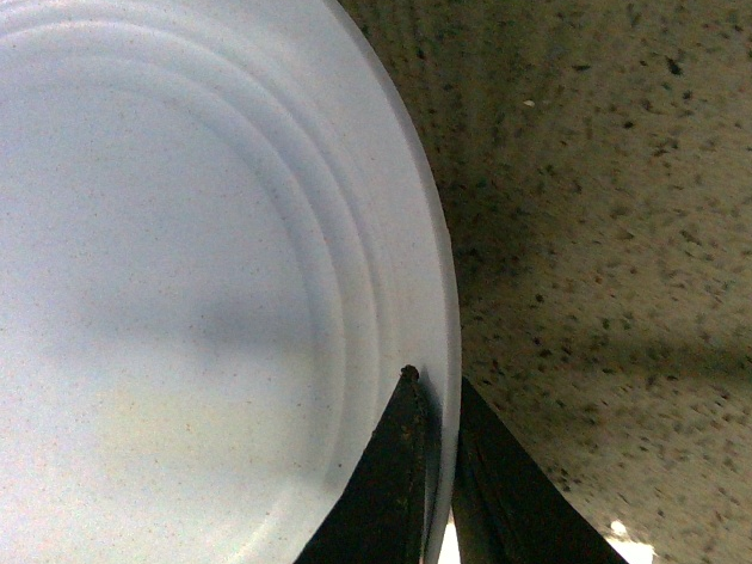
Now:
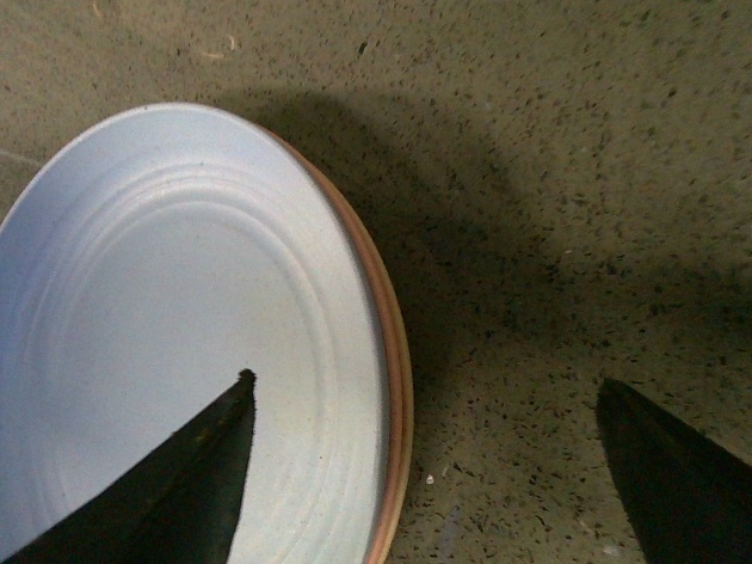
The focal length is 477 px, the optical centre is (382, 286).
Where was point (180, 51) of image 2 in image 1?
out of view
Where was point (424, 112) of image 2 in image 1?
out of view
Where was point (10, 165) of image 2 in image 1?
out of view
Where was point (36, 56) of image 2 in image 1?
out of view
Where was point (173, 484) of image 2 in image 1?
on the gripper
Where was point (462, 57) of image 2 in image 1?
out of view
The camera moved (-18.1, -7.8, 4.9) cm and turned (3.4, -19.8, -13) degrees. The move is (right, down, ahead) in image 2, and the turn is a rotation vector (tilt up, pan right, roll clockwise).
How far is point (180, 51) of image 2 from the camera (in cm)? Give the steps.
Match in image 1: out of view, so can't triangulate
Depth by eye ~ 24.3 cm
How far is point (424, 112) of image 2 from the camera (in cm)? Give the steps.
Match in image 1: out of view, so can't triangulate
Depth by eye ~ 17.8 cm
